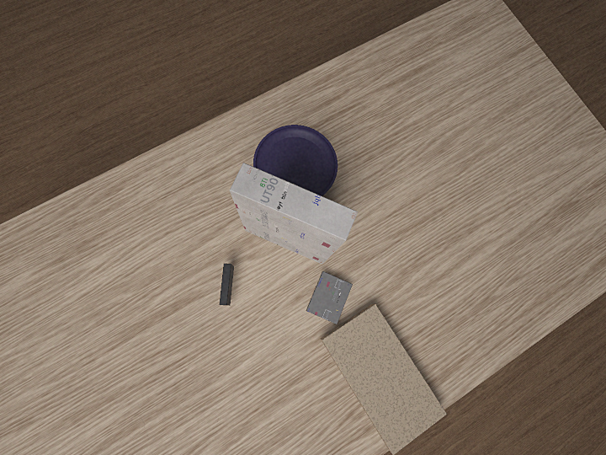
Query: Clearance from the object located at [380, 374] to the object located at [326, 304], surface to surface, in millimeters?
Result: around 5 mm
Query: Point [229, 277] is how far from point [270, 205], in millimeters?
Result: around 195 mm
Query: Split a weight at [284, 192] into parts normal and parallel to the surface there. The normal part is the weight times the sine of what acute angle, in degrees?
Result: around 90 deg
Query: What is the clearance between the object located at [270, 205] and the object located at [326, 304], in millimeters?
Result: around 12 mm
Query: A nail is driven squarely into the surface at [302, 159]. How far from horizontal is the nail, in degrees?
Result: around 90 deg
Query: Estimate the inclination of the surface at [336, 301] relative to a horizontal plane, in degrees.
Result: around 0 deg
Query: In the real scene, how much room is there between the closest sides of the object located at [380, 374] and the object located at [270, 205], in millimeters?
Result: around 96 mm
